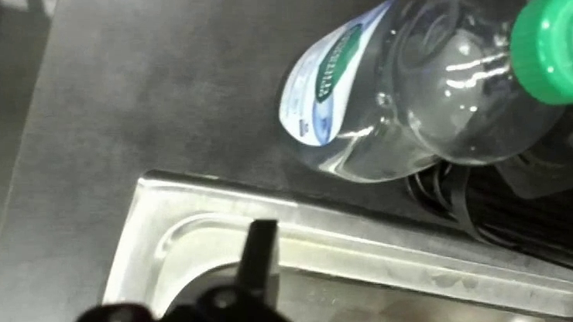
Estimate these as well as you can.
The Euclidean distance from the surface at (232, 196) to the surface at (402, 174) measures 4.9in.
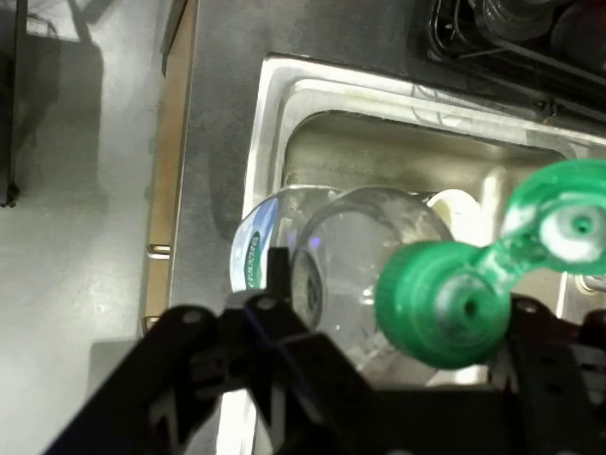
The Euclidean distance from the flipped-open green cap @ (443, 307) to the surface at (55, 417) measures 54.2in.
